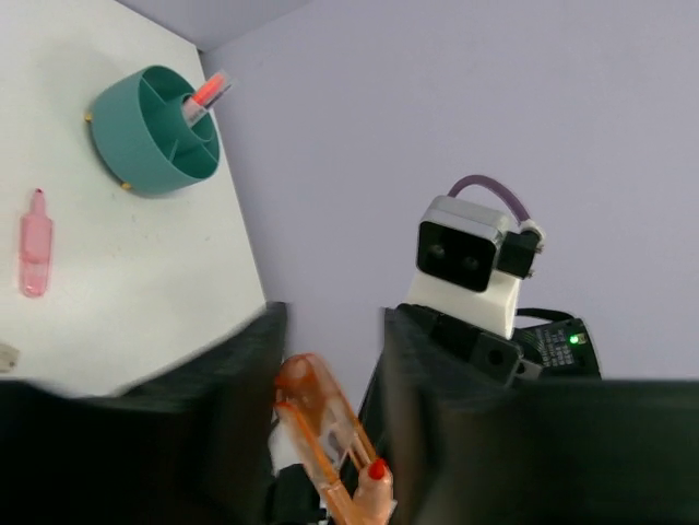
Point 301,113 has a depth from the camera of 80.3 cm.
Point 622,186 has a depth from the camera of 66.2 cm.
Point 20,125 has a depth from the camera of 44.3 cm.
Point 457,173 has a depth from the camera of 73.6 cm.
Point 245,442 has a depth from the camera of 9.1 cm.
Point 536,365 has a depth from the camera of 21.7 cm.
